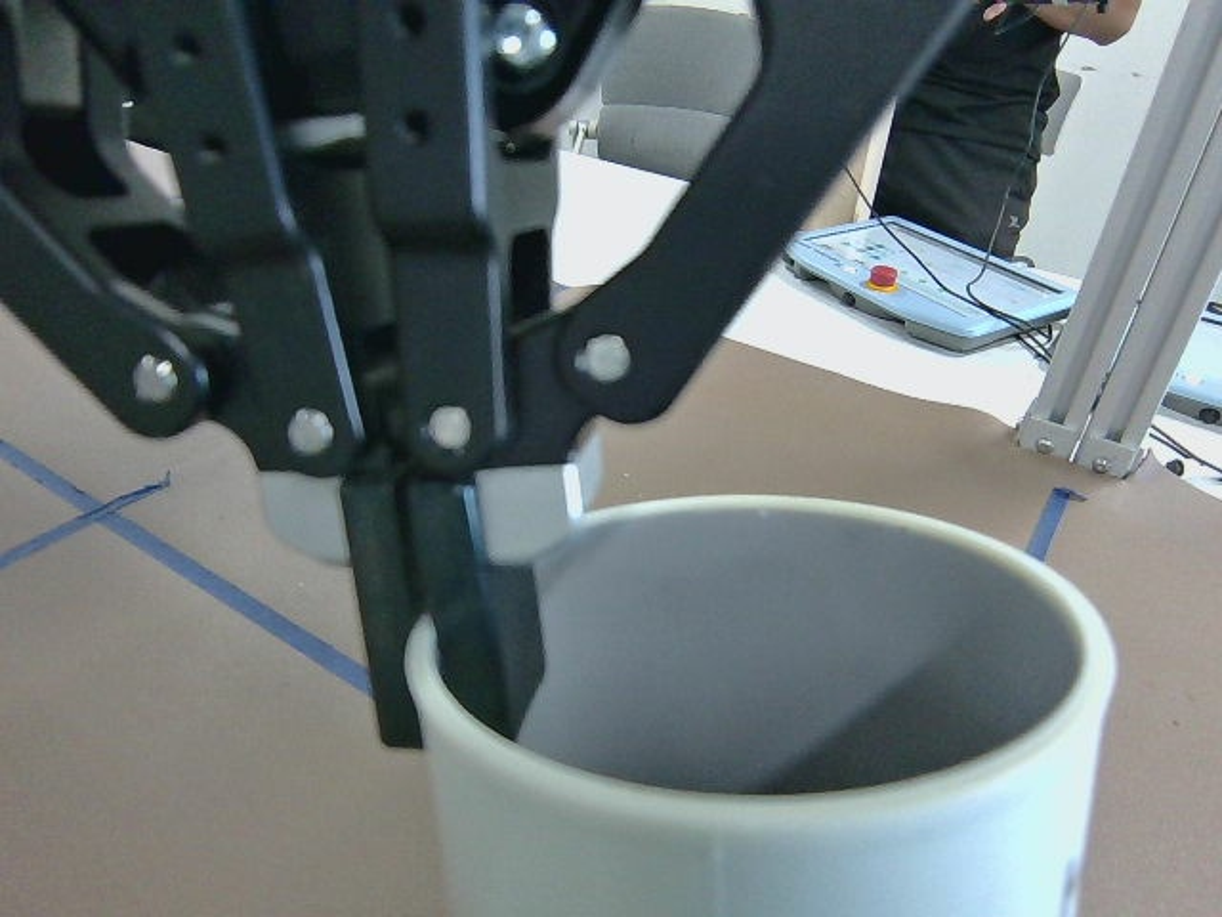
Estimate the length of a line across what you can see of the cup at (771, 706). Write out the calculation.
Physical span ≈ 7.7 cm
Opposite edges: (419, 706), (1104, 706)
Span in the image = 1104 - 419 = 685 px
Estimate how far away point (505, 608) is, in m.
0.113
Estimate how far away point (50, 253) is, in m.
0.106
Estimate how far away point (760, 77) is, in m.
0.086
